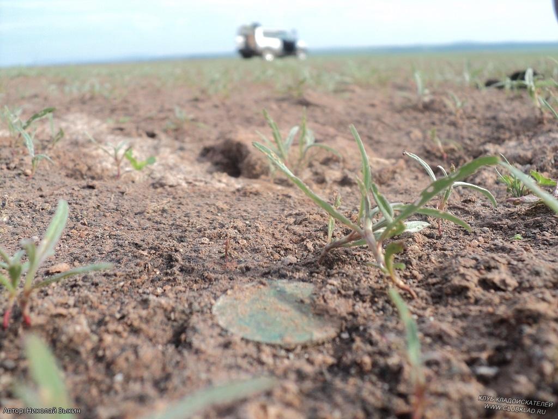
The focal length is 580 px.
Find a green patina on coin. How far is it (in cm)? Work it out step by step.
Location: (274, 314)
Endpoints: (214, 305), (339, 324)
Size in pixels = √((339 − 214)² + (324 − 305)²) = 126 px
Real size ≈ 3.1 cm
Distance from the camera = focal length × real size / size in pixels = 580 × 3.1 / 126 = 14.3 cm
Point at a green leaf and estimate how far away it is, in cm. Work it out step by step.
Location: (446, 184)
Endpoints: (393, 220), (491, 156)
Size in pixels = √((491 − 393)² + (220 − 156)²) = 117 px
Real size ≈ 2.8 cm
Distance from the camera = focal length × real size / size in pixels = 580 × 2.8 / 117 = 13.9 cm
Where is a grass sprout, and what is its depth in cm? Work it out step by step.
Location: (382, 212)
Endpoints: (253, 143), (467, 224)
Size in pixels = √((467 − 253)² + (224 − 143)²) = 229 px
Real size ≈ 5.8 cm
Distance from the camera = focal length × real size / size in pixels = 580 × 5.8 / 229 = 14.7 cm
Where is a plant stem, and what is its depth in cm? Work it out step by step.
Location: (338, 243)
Endpoints: (318, 259), (357, 232)
Size in pixels = √((357 − 318)² + (259 − 232)²) = 47 px
Real size ≈ 1.3 cm
Distance from the camera = focal length × real size / size in pixels = 580 × 1.3 / 47 = 16.0 cm
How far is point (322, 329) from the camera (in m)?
0.14
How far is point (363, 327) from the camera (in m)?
0.14
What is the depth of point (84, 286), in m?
0.15
